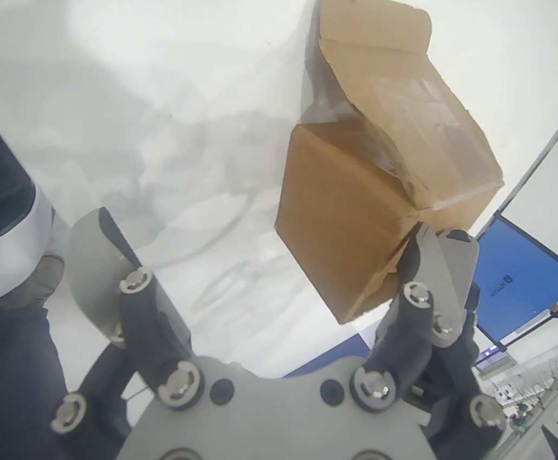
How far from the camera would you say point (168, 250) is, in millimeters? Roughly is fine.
~160 millimetres.
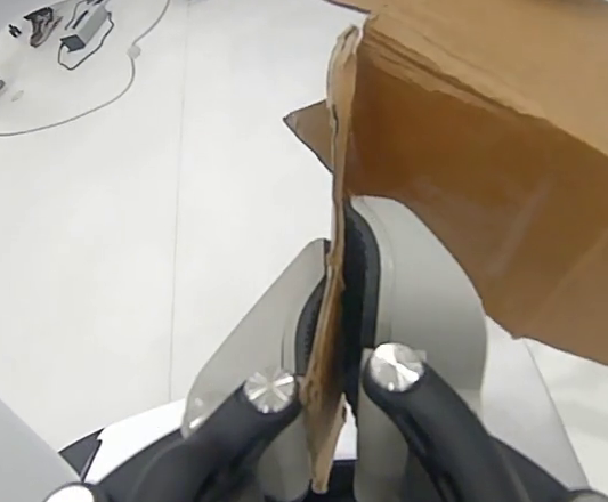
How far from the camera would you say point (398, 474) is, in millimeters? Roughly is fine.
~84 millimetres.
